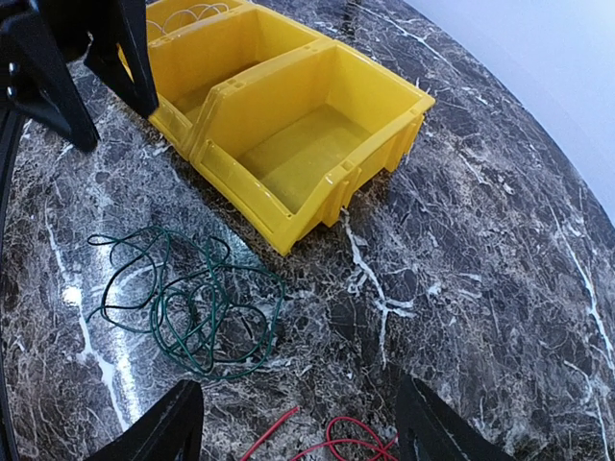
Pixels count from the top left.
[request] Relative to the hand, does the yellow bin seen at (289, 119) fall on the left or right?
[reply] The answer is left.
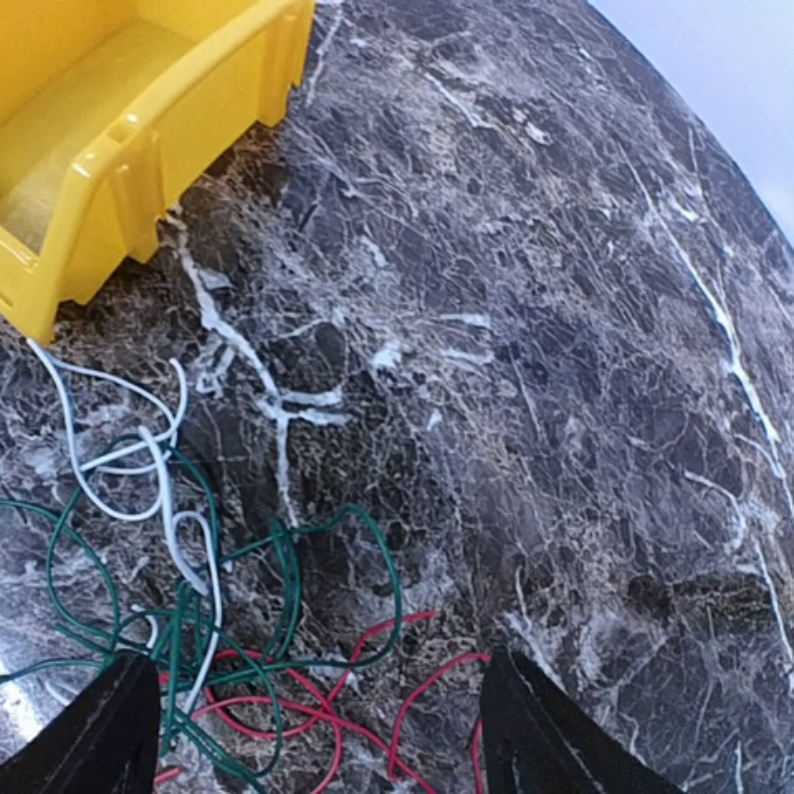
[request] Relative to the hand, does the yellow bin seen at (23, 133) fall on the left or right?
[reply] The answer is left.
